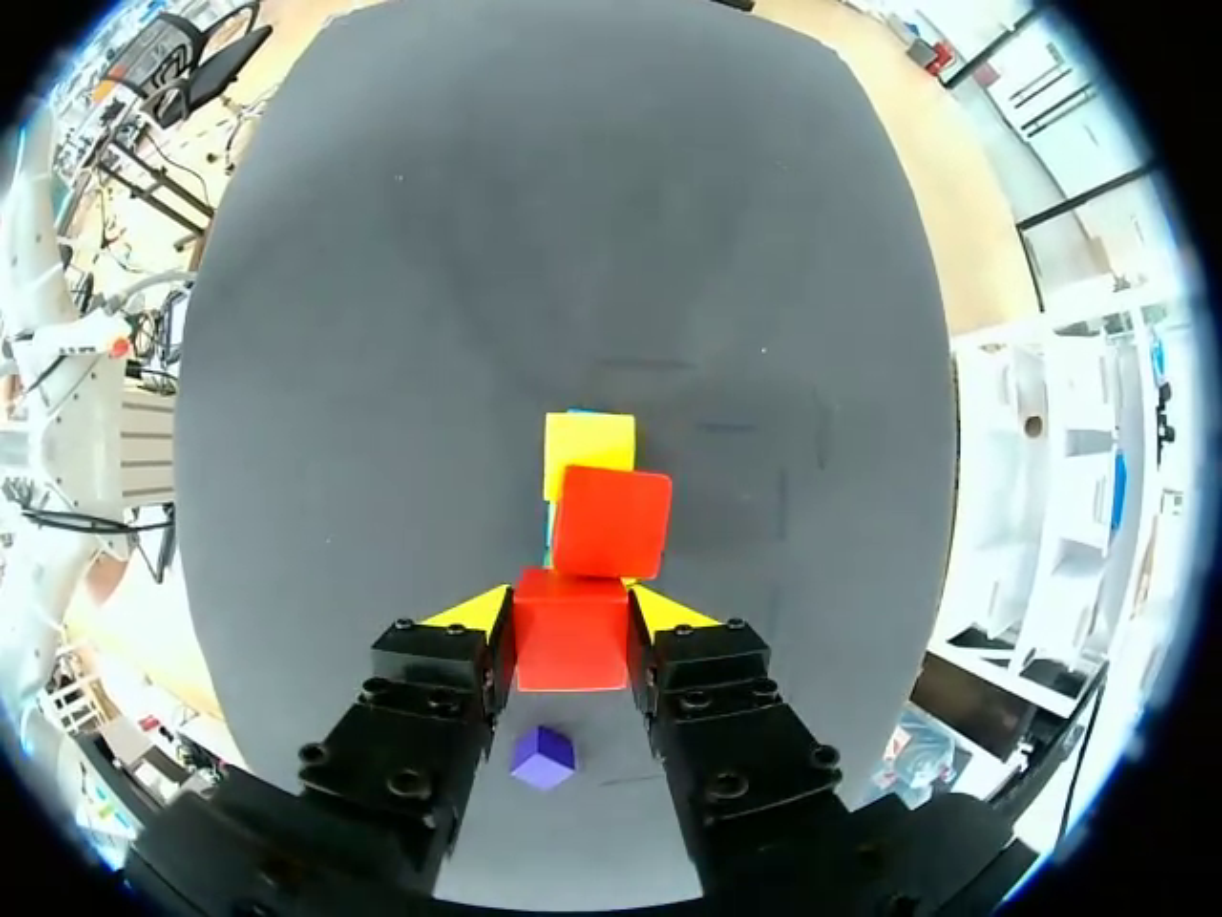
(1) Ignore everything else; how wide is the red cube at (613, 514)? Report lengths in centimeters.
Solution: roughly 2.9 cm
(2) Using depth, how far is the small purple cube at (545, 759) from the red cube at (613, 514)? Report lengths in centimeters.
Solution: roughly 19.5 cm
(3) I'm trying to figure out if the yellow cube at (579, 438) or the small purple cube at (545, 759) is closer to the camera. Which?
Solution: the yellow cube
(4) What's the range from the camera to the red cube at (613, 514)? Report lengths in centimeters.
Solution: roughly 10.6 cm
